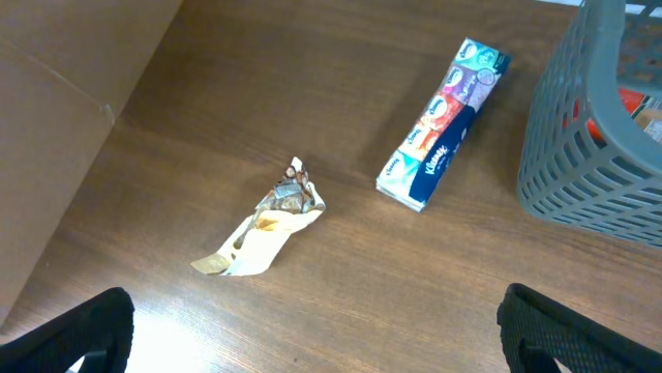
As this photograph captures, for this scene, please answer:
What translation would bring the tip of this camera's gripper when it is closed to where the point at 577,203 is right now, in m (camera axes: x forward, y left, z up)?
(0.243, -0.251, 0.017)

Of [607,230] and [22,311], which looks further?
[22,311]

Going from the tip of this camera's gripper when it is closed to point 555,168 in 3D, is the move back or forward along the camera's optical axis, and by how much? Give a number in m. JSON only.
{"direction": "forward", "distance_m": 0.230}

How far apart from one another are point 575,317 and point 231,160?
540 millimetres

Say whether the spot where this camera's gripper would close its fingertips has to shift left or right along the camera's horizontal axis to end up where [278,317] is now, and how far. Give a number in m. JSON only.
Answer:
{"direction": "left", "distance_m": 0.074}

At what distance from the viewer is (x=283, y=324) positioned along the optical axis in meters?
0.469

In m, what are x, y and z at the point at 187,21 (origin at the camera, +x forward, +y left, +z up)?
(0.673, 0.292, 0.336)

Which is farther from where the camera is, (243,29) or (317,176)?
(243,29)

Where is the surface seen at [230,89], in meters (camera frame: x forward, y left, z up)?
(0.606, 0.184, 0.177)

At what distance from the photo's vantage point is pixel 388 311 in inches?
17.98

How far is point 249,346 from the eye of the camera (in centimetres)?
46.5

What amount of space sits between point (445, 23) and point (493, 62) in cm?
15.6

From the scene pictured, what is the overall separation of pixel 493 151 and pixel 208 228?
45.6 cm

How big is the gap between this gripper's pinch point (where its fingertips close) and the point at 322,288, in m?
0.398

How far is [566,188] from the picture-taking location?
33.5 centimetres

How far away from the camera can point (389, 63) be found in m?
0.580

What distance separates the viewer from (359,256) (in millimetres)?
485

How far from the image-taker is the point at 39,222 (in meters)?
0.533

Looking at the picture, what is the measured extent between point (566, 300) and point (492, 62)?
0.340m

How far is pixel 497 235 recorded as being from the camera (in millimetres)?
469

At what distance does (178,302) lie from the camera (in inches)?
19.60

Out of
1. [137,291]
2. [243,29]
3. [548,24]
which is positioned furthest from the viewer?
[243,29]

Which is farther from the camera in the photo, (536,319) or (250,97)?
(250,97)

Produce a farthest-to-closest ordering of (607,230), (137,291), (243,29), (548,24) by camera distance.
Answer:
(243,29), (548,24), (137,291), (607,230)

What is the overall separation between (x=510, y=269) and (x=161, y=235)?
522mm

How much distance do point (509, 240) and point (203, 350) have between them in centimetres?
45.7

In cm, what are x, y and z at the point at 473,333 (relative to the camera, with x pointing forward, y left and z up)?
(43.5, -18.4, -19.0)
